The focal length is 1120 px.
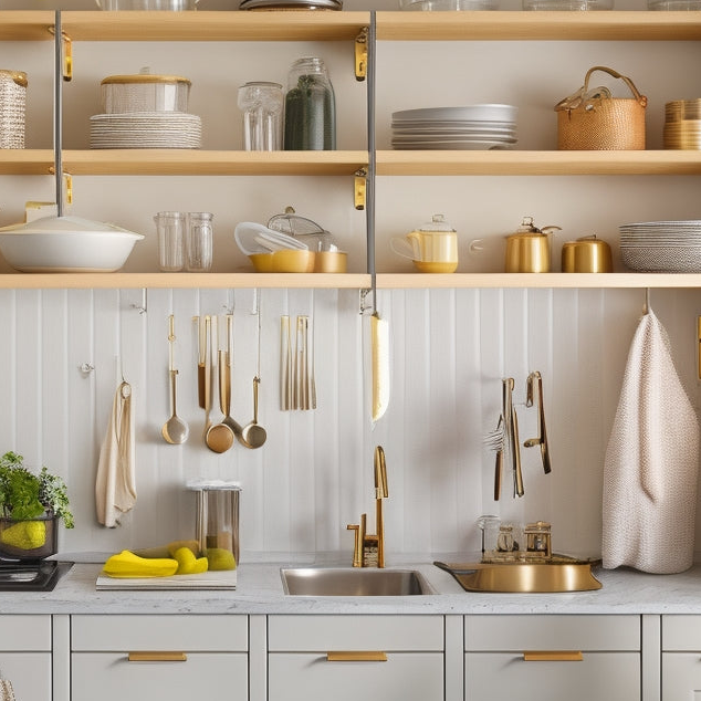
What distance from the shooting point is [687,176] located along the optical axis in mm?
3065

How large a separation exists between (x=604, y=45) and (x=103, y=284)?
1496mm

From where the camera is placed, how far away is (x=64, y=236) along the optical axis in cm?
268

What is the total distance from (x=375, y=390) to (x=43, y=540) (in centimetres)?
93

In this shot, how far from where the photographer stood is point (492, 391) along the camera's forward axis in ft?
10.1

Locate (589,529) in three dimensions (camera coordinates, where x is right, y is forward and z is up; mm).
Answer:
(661, 3087, -493)

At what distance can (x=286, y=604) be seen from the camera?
2.58m

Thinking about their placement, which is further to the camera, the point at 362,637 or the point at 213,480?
the point at 213,480

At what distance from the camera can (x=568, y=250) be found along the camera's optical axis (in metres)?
2.93

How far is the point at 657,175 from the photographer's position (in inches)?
120

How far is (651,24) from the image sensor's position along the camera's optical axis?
2.82m

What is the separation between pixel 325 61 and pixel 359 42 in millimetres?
156

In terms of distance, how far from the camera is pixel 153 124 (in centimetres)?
280

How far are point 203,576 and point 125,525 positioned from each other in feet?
1.26

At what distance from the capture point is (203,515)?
9.76ft

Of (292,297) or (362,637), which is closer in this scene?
(362,637)

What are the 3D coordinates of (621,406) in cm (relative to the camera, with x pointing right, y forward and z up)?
(72, 295, -15)

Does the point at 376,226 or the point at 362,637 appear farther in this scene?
the point at 376,226

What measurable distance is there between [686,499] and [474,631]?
0.75m

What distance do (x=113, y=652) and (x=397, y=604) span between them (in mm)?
662

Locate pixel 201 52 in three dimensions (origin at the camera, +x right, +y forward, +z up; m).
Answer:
(-0.41, 3.04, 0.81)
